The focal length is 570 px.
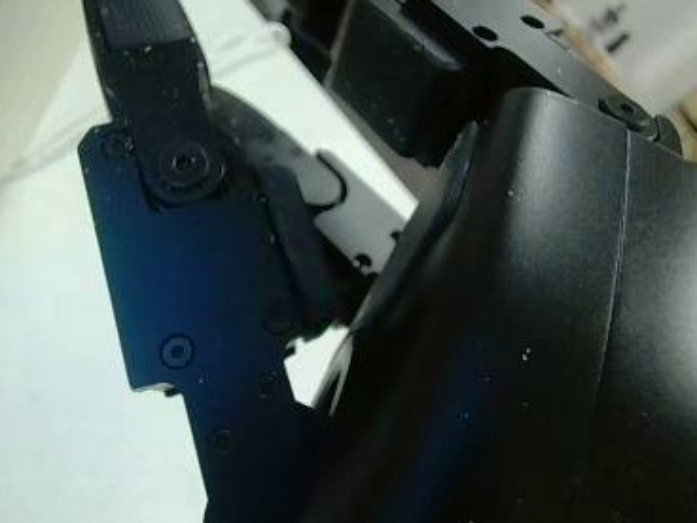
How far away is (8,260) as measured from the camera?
0.883 ft

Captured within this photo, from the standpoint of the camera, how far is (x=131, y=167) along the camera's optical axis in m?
0.080

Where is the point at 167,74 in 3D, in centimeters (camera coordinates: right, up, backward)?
(-2.7, 2.7, -8.2)

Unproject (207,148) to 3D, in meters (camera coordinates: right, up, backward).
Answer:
(-0.020, 0.016, -0.081)

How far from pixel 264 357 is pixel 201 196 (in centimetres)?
2.4

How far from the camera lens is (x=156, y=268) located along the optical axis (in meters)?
0.078

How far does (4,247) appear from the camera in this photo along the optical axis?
271 millimetres

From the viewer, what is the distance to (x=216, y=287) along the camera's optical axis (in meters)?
0.078

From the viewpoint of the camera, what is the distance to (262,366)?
0.251 ft

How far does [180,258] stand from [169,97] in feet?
0.078

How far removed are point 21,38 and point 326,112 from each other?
16.76 inches

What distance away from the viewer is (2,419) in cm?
23.0

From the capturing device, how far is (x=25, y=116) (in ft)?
0.752

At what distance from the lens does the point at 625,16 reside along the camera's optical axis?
10.393ft

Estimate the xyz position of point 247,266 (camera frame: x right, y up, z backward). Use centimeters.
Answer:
(-1.4, -0.1, -7.9)
